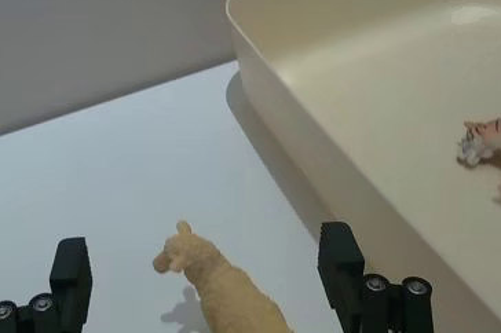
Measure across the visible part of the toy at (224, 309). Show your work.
Physical span ≈ 2.5 cm
Edges: (207, 324), (254, 286)
Apparent span = √((254 − 207)² + (324 − 286)²) = 60 px
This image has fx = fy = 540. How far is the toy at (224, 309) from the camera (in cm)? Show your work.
Distance from the camera = focal length × physical span ÷ apparent span = 540 × 2.5 ÷ 60 = 22.5 cm
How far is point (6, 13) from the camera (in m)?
0.368
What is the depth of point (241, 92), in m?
0.413
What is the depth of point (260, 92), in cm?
33.7
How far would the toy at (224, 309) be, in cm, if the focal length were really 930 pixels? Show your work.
Distance from the camera = focal length × physical span ÷ apparent span = 930 × 2.5 ÷ 60 = 38.8 cm
